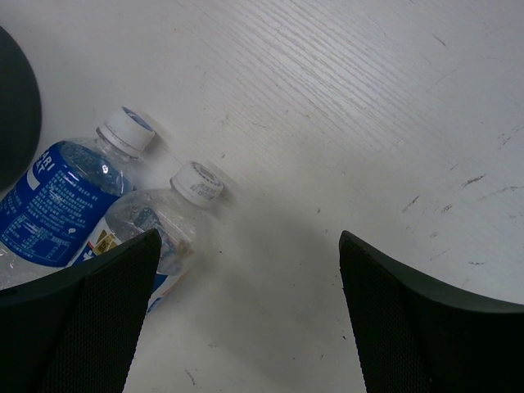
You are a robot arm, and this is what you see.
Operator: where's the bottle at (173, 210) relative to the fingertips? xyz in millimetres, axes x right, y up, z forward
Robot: (-60, 9, 91)
